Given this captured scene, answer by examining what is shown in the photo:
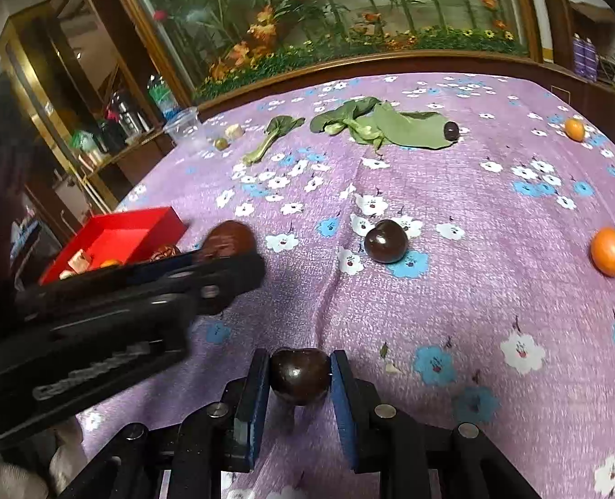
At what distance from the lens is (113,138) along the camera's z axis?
4.403ft

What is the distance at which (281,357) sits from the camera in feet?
0.36

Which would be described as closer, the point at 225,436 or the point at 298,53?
the point at 225,436

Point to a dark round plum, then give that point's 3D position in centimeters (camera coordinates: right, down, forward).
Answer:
(300, 376), at (-0.3, 5.0, 10.3)

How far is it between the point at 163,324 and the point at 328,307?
0.12m

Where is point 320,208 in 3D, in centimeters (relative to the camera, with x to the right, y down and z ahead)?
(1.1, -3.5, 23.6)

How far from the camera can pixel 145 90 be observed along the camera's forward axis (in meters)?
1.24

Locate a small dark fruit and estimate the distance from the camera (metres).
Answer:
(451, 130), 0.259 metres

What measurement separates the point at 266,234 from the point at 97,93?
240.7cm

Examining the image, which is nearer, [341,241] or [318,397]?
[318,397]

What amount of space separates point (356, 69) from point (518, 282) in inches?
48.40

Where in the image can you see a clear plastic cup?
[185, 126]

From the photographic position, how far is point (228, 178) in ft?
1.14

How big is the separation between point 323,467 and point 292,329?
8.1cm

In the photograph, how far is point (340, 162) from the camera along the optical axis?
0.921 feet

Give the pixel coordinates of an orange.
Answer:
(610, 251)

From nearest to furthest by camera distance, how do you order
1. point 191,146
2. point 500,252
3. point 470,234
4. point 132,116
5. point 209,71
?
point 500,252 < point 470,234 < point 191,146 < point 209,71 < point 132,116

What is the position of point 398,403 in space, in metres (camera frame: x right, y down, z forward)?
(0.044, 0.071, 0.111)

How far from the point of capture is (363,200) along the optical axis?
22.2cm

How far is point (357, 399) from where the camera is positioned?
80 millimetres

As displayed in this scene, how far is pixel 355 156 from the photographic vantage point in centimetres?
27.4
